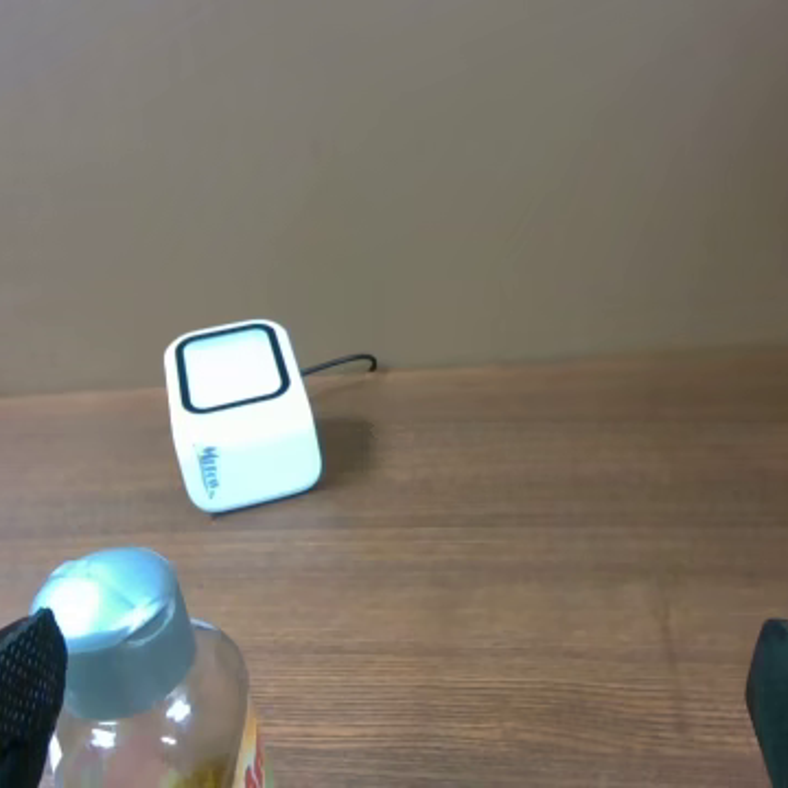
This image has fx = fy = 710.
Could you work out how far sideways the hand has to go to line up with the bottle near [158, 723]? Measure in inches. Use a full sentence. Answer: The TCP must translate sideways to align with the bottle near [158, 723], by 2.1 inches left.
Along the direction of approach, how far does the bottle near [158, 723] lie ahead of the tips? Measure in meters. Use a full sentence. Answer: The forward offset of the bottle near [158, 723] from the gripper's fingertips along the gripper's axis is 0.039 meters.
